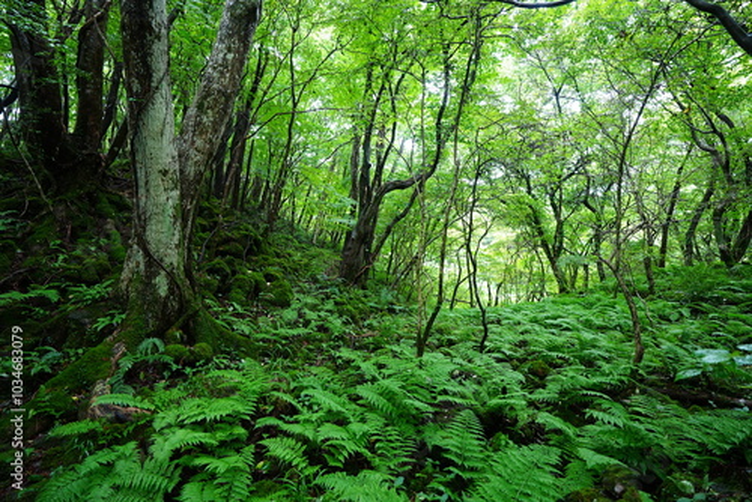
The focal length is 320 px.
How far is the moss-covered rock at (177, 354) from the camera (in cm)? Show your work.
Edge pixels: (164, 353), (190, 353)
Actual size ~ 28.2 cm
Size in the image = 190 - 164 = 26 px
Distance from the camera = focal length * actual size / size in the image = 320 * 28.2 / 26 = 347.1 cm
